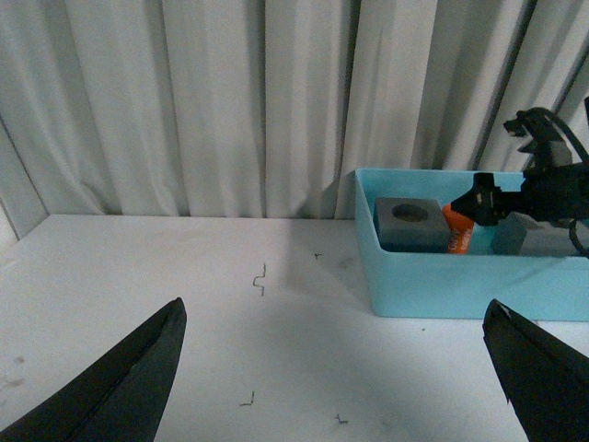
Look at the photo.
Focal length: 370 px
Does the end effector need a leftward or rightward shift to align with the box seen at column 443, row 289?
I'm going with right.
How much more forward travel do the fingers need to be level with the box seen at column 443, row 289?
It's 25.4 centimeters.
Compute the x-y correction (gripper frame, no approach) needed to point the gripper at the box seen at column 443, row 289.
Move 16.4 centimeters right and 20.7 centimeters down.
